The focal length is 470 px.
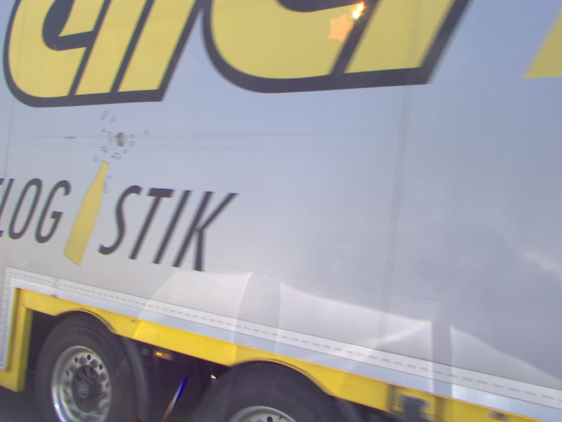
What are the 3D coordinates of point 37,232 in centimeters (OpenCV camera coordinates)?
(-159, 13, 293)

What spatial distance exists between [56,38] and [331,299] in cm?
241

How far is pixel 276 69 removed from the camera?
7.43 feet

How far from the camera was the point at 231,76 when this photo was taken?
7.73 feet

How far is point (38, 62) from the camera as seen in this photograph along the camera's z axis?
120 inches

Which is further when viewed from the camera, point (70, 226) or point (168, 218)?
point (70, 226)

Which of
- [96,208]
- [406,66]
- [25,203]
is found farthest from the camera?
[25,203]

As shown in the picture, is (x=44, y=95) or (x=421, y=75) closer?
(x=421, y=75)

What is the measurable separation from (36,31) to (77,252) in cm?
150

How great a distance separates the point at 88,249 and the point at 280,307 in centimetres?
126

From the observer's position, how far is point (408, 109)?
1964 mm

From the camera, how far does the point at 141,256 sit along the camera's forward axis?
2.53 meters

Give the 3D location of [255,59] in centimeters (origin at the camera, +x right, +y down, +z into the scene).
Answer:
(-13, -69, 228)

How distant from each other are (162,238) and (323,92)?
1077 mm

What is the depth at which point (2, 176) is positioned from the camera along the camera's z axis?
3.11m

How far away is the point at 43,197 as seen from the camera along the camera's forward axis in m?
2.88

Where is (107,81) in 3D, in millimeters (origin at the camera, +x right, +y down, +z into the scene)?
(-1013, -725, 2703)

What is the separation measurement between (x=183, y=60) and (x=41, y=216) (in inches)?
52.2

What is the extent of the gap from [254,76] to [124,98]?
89cm

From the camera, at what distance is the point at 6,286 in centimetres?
299

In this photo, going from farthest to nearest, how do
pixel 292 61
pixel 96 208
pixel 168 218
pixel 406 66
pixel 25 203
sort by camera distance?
pixel 25 203
pixel 96 208
pixel 168 218
pixel 292 61
pixel 406 66

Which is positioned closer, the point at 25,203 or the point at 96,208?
the point at 96,208

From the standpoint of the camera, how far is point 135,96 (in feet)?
8.51
